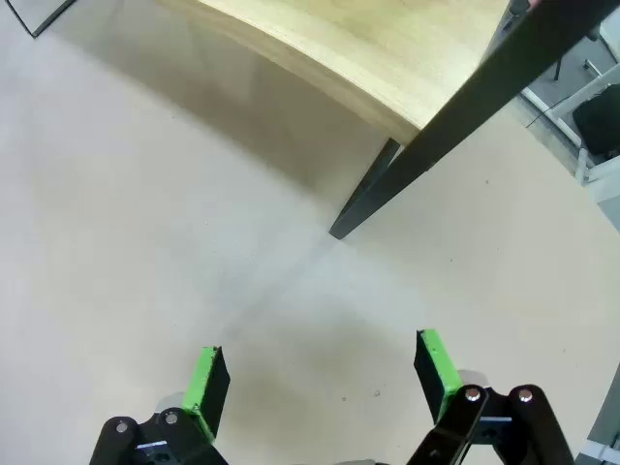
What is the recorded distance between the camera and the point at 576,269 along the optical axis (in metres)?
0.29

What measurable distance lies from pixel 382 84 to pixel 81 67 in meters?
0.31

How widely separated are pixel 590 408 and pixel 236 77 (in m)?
0.51

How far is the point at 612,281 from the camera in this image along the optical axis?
297 millimetres

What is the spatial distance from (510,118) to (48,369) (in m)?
0.49

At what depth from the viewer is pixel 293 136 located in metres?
0.27

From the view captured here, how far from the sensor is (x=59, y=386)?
0.21m

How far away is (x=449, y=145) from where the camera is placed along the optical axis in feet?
0.33

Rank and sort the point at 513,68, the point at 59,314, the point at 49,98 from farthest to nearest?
the point at 49,98
the point at 59,314
the point at 513,68

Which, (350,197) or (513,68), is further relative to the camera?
(350,197)

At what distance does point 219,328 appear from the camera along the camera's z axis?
0.24m

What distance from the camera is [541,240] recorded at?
28.8 centimetres

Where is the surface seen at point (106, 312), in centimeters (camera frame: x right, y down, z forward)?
(-15.5, 5.5, 23.0)

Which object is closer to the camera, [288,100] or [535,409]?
[535,409]

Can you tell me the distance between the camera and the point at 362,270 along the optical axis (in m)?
0.26

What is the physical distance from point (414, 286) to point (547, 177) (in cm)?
19.8

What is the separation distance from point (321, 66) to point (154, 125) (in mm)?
204

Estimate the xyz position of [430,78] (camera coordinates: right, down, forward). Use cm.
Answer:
(4.3, -5.7, 11.0)

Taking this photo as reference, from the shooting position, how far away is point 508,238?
0.929ft

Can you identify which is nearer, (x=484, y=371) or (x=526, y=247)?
(x=484, y=371)

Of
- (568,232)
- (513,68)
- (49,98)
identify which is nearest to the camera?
(513,68)

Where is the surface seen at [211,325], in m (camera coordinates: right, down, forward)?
(-0.071, 0.061, 0.240)

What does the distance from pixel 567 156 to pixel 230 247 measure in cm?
140.2
